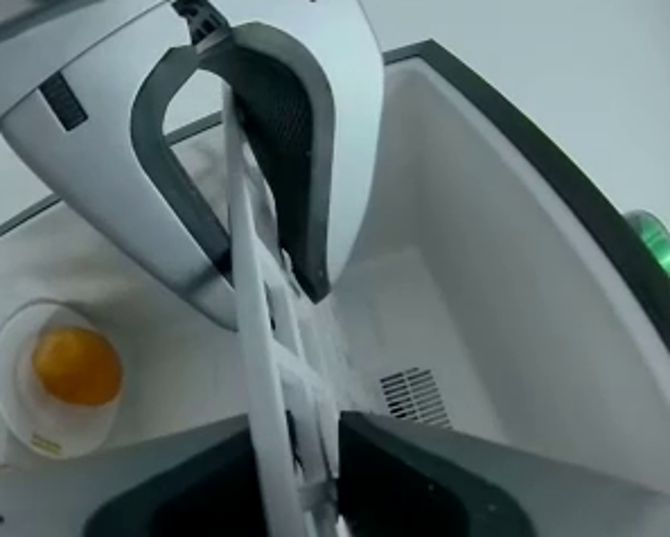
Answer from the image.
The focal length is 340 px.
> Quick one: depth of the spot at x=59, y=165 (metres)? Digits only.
0.066
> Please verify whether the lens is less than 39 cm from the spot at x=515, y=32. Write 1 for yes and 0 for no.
0
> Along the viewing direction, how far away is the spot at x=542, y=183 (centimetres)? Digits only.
13.6
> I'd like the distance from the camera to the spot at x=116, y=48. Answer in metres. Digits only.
0.061
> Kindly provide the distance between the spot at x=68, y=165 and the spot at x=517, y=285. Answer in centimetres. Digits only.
20.4
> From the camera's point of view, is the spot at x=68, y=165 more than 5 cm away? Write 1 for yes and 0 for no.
1
